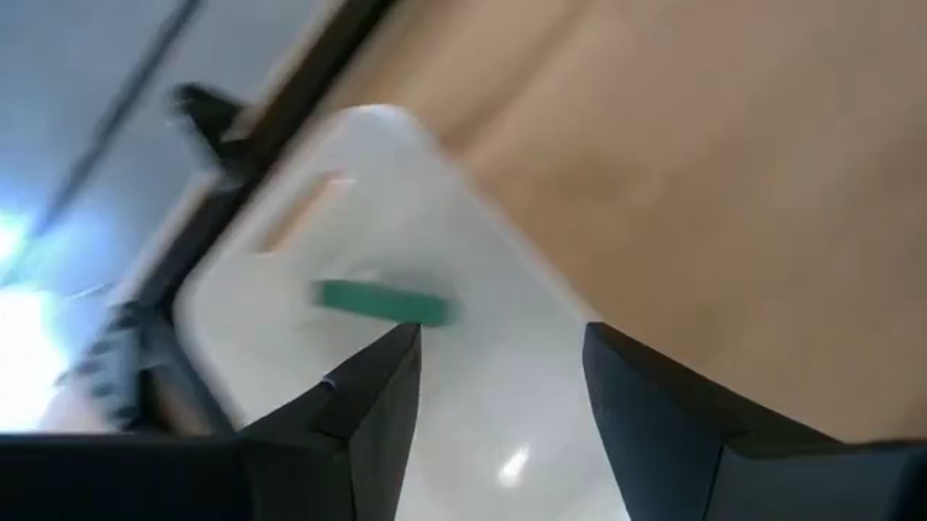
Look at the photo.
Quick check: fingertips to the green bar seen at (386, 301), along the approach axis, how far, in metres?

0.127m

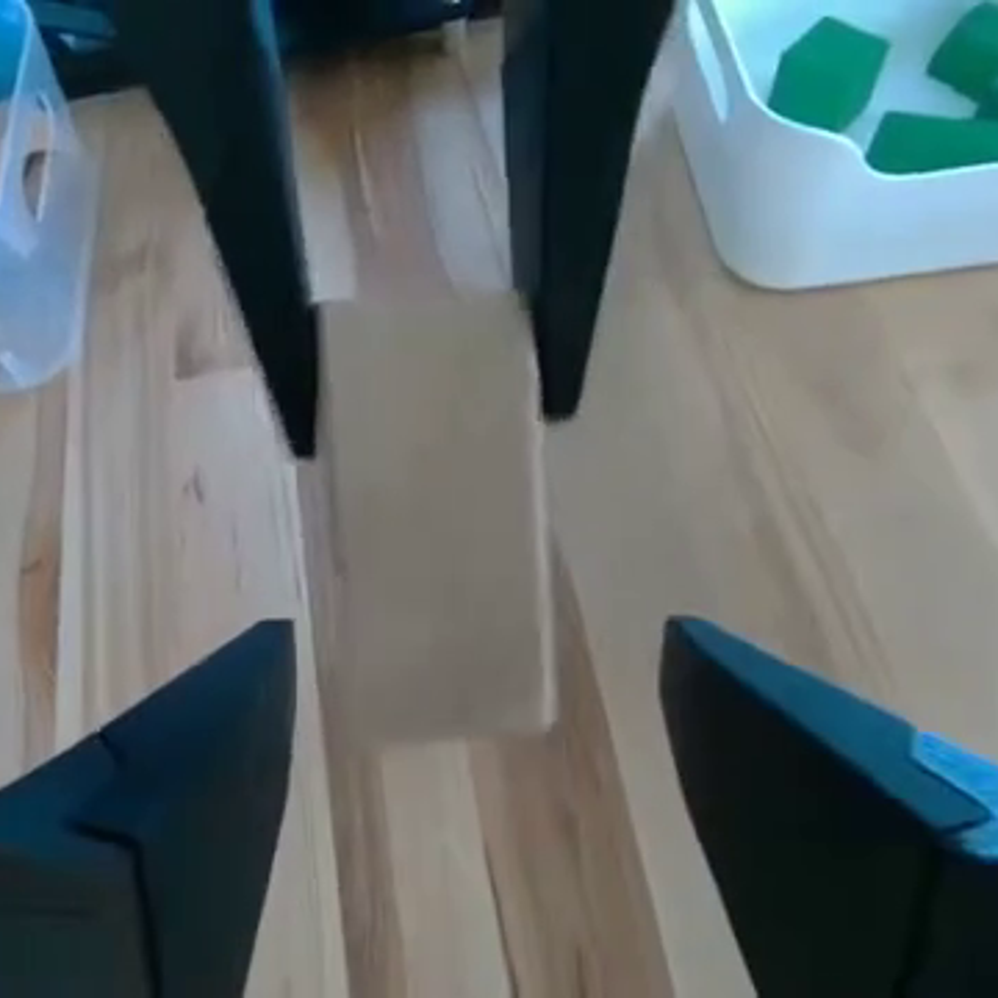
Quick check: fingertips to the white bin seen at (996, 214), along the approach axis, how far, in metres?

0.229m

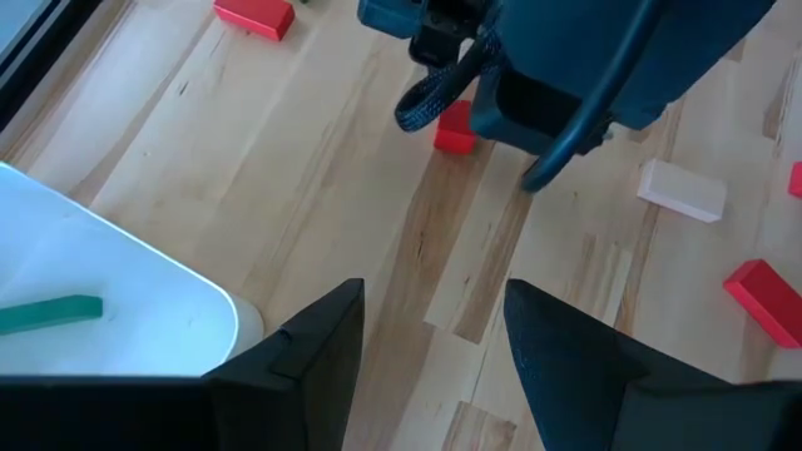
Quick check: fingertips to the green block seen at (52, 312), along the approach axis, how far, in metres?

0.134m

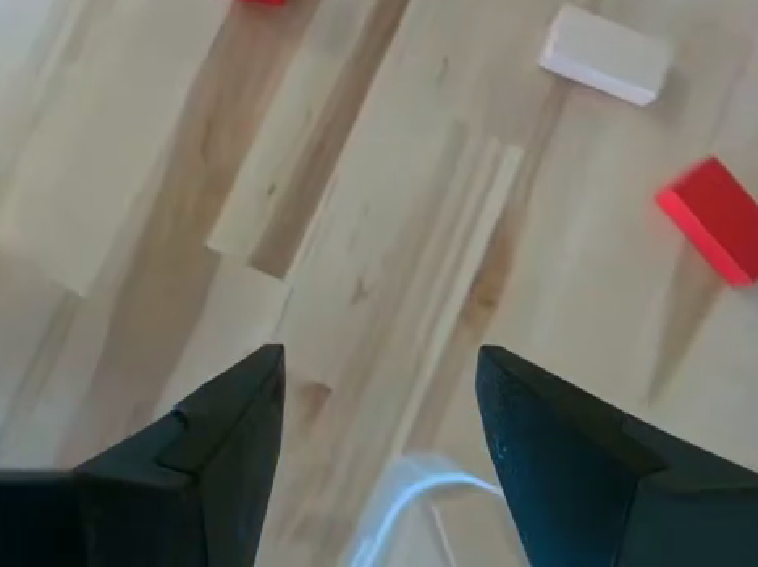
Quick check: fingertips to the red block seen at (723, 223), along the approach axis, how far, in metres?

0.154m

